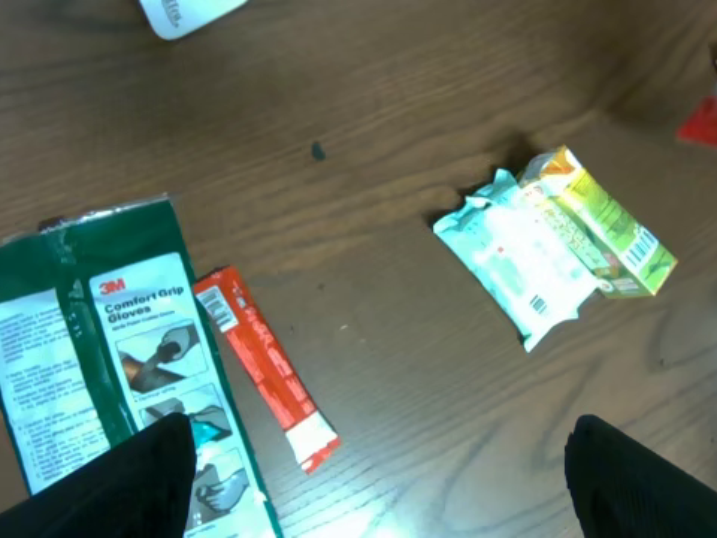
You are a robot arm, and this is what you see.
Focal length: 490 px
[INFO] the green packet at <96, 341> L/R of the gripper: left
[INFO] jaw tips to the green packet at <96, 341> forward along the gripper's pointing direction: 0.19 m
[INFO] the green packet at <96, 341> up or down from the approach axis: down
